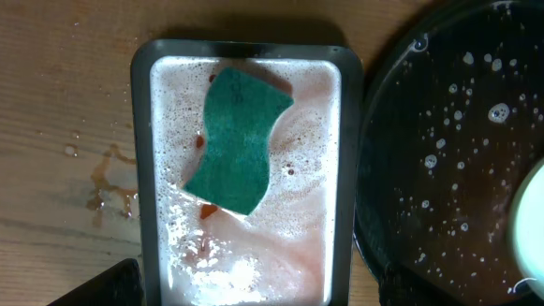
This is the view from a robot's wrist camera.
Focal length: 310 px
Q: Would moving right or moving left take the gripper toward the sponge?
A: left
Q: Can you tell me if the black tray at (350, 187) is right or left of the sponge in this shot?
A: right
Q: Down or up in the picture: which way must the sponge go to end up at the black tray at (350, 187)?
A: down
